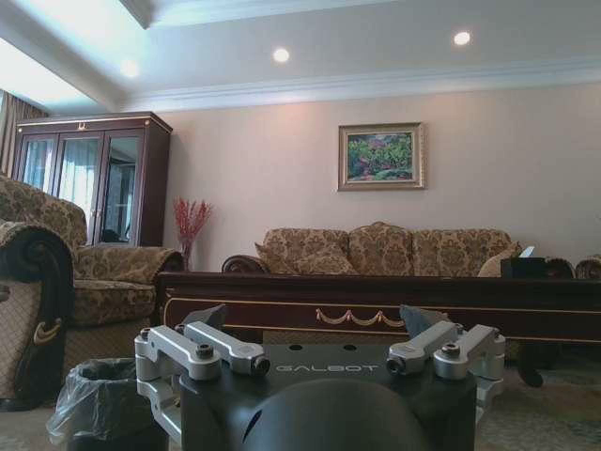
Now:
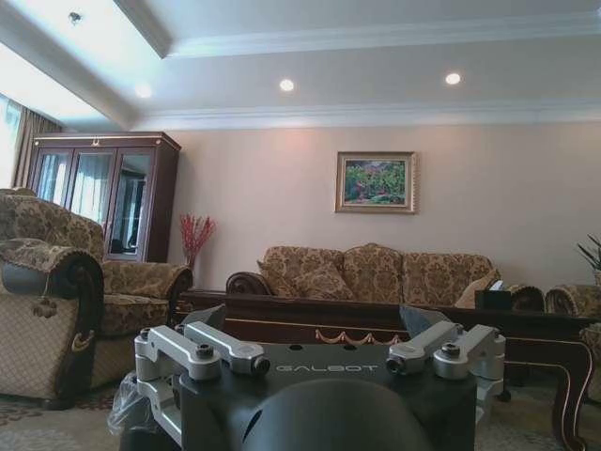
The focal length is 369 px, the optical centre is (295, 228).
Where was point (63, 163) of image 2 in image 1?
[48, 150]
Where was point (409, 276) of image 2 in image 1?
[421, 255]
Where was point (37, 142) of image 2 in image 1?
[20, 128]
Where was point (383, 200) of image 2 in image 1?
[389, 176]
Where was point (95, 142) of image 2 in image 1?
[80, 126]
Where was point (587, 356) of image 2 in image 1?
out of view
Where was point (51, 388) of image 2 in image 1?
[9, 386]
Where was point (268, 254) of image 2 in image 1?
[267, 237]
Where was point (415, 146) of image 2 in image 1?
[422, 116]
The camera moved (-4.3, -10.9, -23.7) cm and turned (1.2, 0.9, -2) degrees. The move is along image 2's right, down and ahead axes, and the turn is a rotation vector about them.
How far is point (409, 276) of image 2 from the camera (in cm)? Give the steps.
Match in image 1: (421, 255)
Lens distortion: small
Without the rotation = (421, 255) rotated by (-1.2, -0.9, 2) degrees = (414, 267)
Parallax in y = 267 - 276 = -9 px, too small to triangulate
Depth: about 320.5 cm
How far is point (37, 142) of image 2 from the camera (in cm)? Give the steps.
Match in image 1: (20, 128)
Lens distortion: small
Without the rotation = (20, 128) rotated by (-1.2, -0.9, 2) degrees = (16, 125)
Parallax in x = 16 - 37 = -21 px
Pixels from centre = 16 - 295 = -279 px
Depth = (focal length * move right - pixels from centre * move ahead) / parallax = (369 * (-4.3) - (-279) * (-23.7)) / (-21) = (-1586.7 - 6612.3) / (-21) = -8199 / (-21) = 390.4 cm
